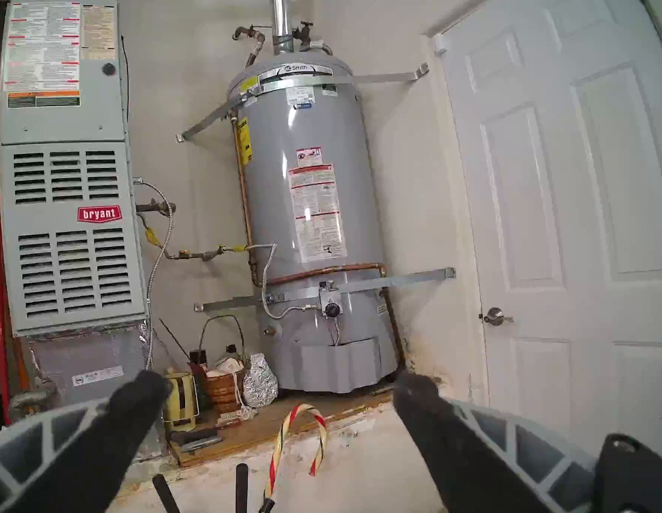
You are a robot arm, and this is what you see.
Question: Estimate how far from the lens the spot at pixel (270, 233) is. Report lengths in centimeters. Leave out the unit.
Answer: 151

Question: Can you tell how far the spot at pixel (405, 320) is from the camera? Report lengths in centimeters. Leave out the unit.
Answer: 175

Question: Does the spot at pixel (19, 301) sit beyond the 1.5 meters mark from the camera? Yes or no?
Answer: No.

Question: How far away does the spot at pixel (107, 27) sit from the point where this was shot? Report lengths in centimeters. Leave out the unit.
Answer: 99

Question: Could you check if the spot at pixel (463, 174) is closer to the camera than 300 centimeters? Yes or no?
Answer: Yes.

